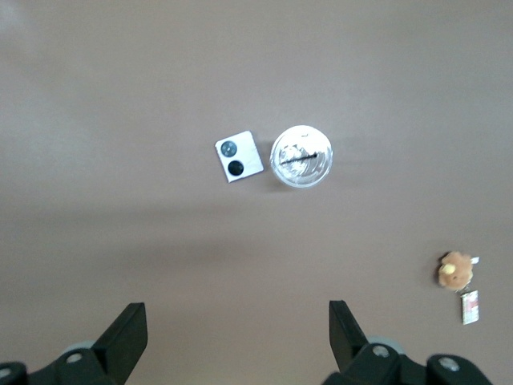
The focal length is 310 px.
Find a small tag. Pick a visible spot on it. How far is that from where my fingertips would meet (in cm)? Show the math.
Where the fingertips would meet: pixel (238, 306), depth ≈ 16.4 cm
Small tag: pixel (470, 306), depth ≈ 66.9 cm
Forward = object depth - fingertip depth = 66.9 - 16.4 = 50.5 cm
Right of the fingertips ≈ 47.4 cm
Down from the fingertips ≈ 18.7 cm
Straight-line distance = √(forward² + right² + down²) = √(50.5² + 47.4² + 18.7²) = 71.7 cm
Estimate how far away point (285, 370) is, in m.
0.681
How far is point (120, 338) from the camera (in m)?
0.121
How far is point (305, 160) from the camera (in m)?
0.493
